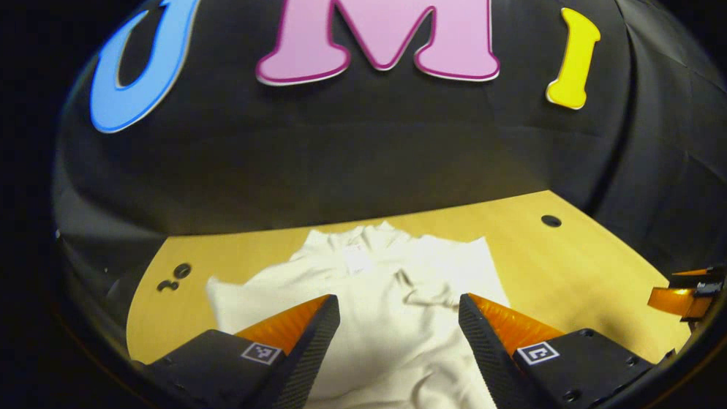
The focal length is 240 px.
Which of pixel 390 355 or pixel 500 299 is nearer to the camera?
pixel 390 355

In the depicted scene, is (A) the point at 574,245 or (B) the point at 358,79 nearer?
(B) the point at 358,79

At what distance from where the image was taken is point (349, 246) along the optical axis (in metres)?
0.437

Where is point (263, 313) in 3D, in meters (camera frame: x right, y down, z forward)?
(-0.167, 0.196, 0.315)

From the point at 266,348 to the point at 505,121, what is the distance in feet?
1.485

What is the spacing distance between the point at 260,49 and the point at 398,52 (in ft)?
0.601

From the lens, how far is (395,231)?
0.447 meters

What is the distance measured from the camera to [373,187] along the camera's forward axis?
41.1 cm

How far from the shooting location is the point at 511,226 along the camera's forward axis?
44.7cm

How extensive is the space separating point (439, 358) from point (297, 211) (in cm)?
36.0

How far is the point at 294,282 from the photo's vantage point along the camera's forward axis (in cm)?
37.3

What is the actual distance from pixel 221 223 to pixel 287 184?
0.192 m

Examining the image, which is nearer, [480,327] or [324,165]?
[480,327]

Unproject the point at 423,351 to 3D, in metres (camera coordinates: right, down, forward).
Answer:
(0.069, 0.220, 0.242)

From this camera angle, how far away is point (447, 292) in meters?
0.324

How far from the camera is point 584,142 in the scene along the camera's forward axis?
0.378 m

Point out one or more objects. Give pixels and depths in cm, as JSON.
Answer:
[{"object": "white garment", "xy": [379, 308], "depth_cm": 32.7}]

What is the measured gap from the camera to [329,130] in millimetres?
321
